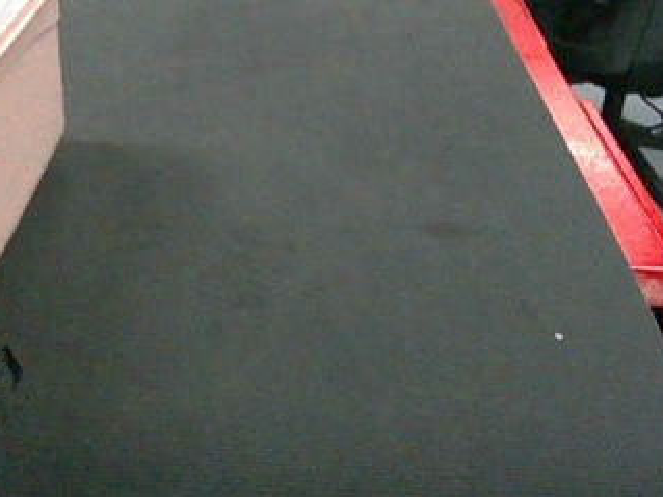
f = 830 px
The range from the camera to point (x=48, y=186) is 0.537 metres.
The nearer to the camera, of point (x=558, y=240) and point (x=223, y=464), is point (x=223, y=464).
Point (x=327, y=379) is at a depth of 0.413 metres.
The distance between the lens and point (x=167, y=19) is 0.801 metres.
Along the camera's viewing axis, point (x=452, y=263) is 0.493 metres out.
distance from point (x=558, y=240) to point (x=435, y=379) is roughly 0.148 metres
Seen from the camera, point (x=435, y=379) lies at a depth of 0.417 metres.
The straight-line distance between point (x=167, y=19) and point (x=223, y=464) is 0.544 metres.
